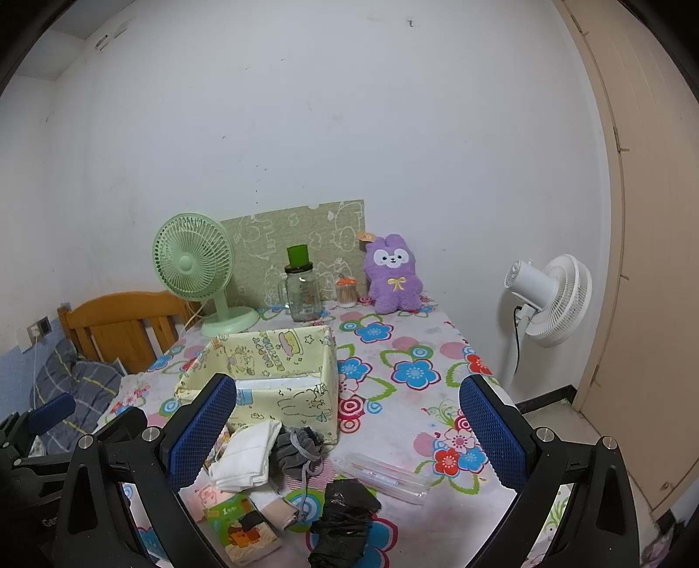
**Question:** Can you see whether the purple plush bunny at (x=389, y=263) or the green desk fan at (x=192, y=249) is farther from the camera?
**Answer:** purple plush bunny

**Question:** Wider than 23 cm? I mean the purple plush bunny at (x=389, y=263). True or false?
**Answer:** False

**Question:** Please determine how far apart the white floor fan at (x=557, y=292) and the white cloth at (x=241, y=468) are. Report lengths in centimeters. A rough figure will do.
**Answer:** 81

**Question:** From the camera's point of view, which is nearer: the white floor fan at (x=557, y=292) or the white cloth at (x=241, y=468)?
**Answer:** white cloth

